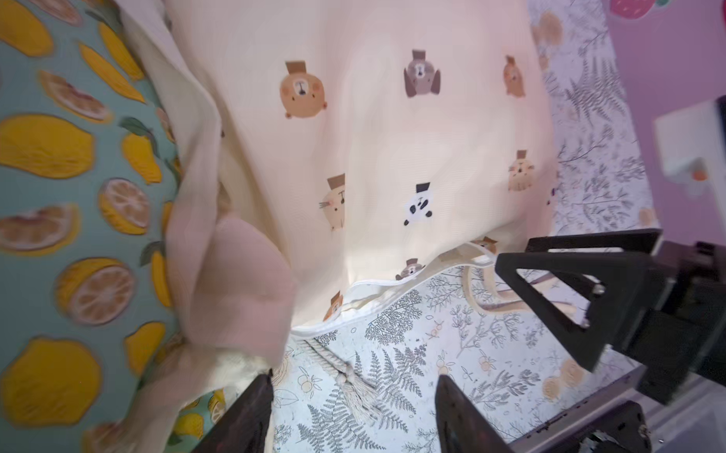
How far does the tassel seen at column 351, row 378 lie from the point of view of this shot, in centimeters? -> 25.7 centimeters
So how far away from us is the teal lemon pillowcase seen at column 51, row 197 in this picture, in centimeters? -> 7.7 centimeters
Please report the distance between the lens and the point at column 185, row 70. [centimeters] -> 12.6 centimeters
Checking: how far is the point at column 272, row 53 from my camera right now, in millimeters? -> 144 millimeters
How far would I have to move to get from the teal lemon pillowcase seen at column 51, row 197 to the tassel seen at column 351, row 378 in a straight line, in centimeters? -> 25.0 centimeters
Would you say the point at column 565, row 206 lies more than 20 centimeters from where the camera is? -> yes
